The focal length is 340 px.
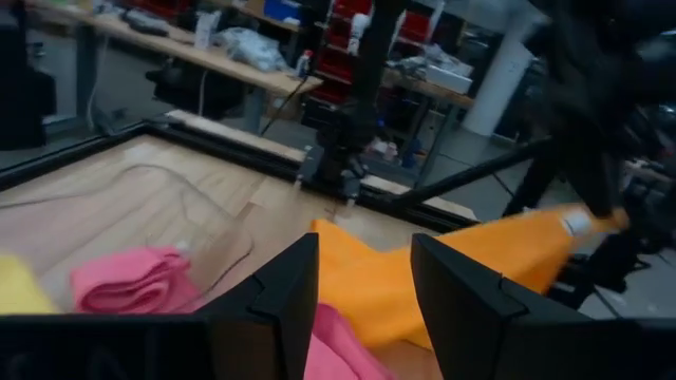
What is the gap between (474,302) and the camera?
67 millimetres

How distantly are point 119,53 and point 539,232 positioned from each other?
3.034 m

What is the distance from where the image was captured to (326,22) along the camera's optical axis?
125.55 inches

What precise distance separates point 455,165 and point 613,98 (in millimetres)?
3240

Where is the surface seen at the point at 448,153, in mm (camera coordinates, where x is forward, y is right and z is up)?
(3587, 1133, 412)

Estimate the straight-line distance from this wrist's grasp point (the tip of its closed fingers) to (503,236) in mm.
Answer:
263

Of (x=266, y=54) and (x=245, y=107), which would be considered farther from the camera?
(x=245, y=107)

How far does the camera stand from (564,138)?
12.50 inches

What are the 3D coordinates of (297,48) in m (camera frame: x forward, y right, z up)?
(3.438, -0.434, 1.461)

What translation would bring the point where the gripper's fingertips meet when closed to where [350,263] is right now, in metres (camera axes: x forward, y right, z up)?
(0.330, 0.002, -0.072)

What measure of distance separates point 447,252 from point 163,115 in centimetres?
75.1

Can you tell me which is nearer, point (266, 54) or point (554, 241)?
point (554, 241)

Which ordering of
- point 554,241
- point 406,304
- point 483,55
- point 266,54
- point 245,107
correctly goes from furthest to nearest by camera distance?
1. point 483,55
2. point 245,107
3. point 266,54
4. point 406,304
5. point 554,241

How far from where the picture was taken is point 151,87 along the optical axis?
256.8 centimetres

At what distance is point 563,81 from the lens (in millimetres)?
332

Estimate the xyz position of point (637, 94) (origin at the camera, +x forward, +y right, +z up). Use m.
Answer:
(0.295, 0.259, 0.086)

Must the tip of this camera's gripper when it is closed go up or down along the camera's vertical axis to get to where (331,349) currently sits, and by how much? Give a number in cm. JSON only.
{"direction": "down", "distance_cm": 12.4}

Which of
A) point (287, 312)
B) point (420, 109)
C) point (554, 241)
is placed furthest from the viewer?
point (420, 109)

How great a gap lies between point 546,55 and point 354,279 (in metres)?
0.316

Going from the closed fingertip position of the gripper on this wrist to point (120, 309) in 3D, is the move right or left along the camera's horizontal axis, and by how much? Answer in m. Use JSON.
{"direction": "left", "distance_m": 0.181}

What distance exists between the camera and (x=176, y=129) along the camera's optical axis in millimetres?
676

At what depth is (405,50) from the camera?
2617 mm

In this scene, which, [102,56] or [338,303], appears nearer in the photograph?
[338,303]

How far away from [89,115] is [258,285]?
2869 millimetres

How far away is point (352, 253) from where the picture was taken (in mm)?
471

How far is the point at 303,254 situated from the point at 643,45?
37.7cm

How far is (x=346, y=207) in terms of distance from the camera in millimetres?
644
